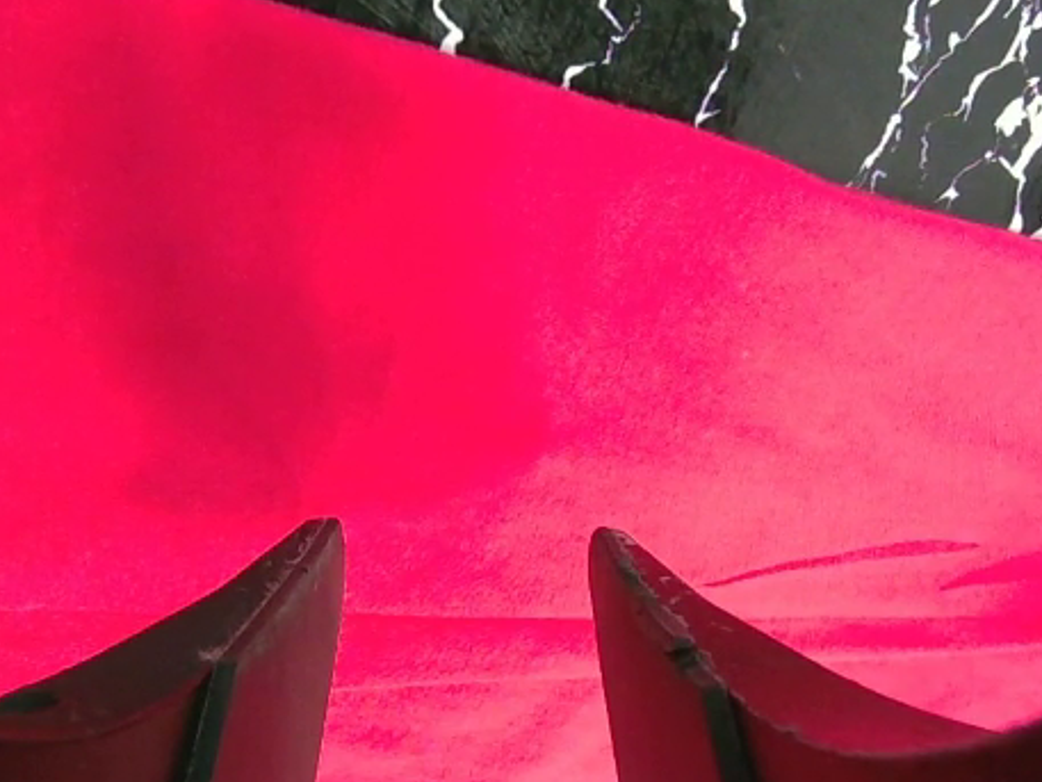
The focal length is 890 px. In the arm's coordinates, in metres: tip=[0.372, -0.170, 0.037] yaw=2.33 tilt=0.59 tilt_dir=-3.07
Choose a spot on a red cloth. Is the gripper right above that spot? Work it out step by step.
Red cloth: pixel (147, 265)
Spot straight below the gripper: (423, 491)
Gap right in the image: about -0.043 m
Gap up in the image: about 0.046 m
Image right, in the arm's axes = (cos(yaw), sin(yaw)) = (cos(2.33), sin(2.33)) = (-0.688, 0.725)
Image up, in the arm's axes = (-sin(yaw), cos(yaw)) = (-0.725, -0.688)
Move = gap right * image right + gap up * image up = -0.043 * (-0.688, 0.725) + 0.046 * (-0.725, -0.688) = (-0.004, -0.063) m
New position = tip + move = (0.372, -0.170) + (-0.004, -0.063) = (0.368, -0.233) m
Length of the move = sqrt((-0.004)^2 + (-0.063)^2) = 0.063 m
Lined up (within 0.02 m)? 0.063 >= 0.02, so no
